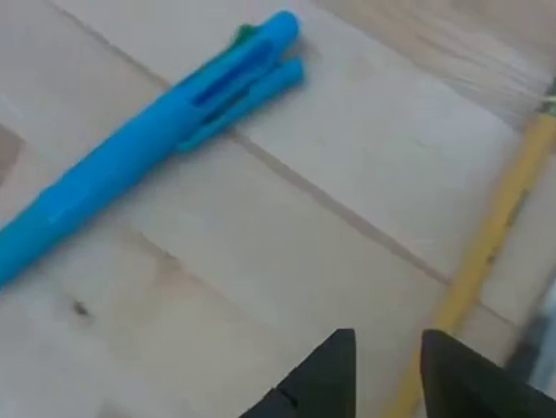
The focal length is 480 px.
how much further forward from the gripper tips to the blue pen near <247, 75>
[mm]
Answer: 51 mm forward.
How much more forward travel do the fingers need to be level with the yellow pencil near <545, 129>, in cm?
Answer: Something like 3.7 cm.
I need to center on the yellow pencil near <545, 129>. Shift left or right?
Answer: right
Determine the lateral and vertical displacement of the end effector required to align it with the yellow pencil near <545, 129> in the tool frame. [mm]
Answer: The gripper should go 44 mm right and 45 mm up.
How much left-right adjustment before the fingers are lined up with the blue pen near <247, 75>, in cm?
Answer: Should be 3.8 cm left.
